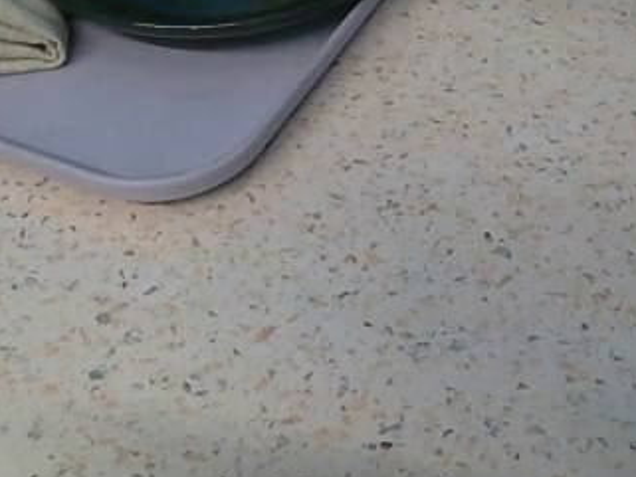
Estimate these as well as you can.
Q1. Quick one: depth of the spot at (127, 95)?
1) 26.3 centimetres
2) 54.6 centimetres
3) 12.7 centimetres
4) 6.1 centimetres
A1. 1

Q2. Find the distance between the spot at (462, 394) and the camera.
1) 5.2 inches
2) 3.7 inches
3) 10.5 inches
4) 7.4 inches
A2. 4

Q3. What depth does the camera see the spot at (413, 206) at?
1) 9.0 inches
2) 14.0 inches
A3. 1

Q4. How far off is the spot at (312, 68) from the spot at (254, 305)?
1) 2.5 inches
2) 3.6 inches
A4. 2

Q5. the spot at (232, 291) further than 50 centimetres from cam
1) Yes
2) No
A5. 2

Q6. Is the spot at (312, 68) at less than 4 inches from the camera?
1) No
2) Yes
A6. 1

